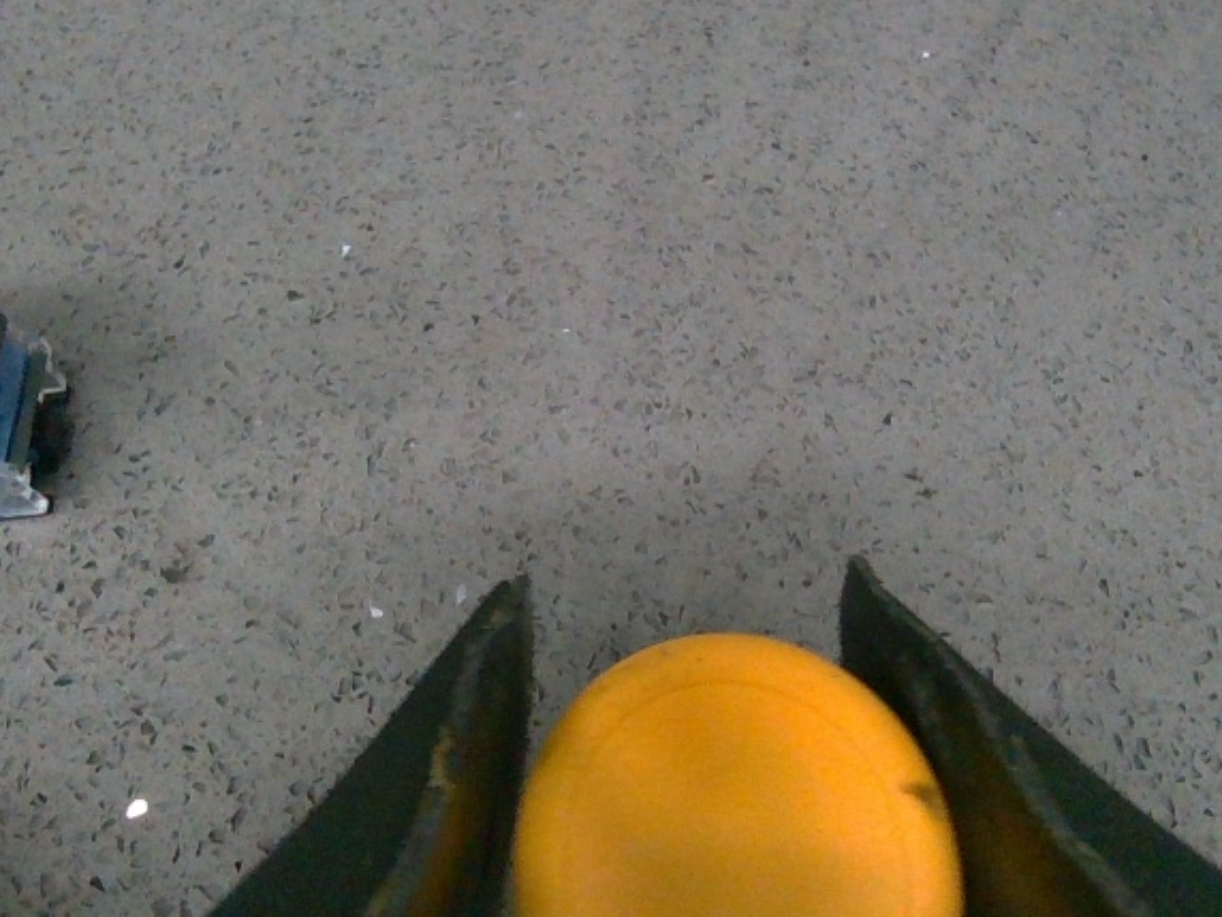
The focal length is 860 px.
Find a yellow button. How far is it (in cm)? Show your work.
Position in the image: (729, 776)
Endpoints: (530, 775), (932, 775)
Size in the image = 932 - 530 = 402 px
Actual size ≈ 3.5 cm
Depth = focal length * actual size / size in the image = 860 * 3.5 / 402 = 7.5 cm
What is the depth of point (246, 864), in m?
0.133
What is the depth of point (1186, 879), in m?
0.059
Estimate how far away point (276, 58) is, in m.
0.230
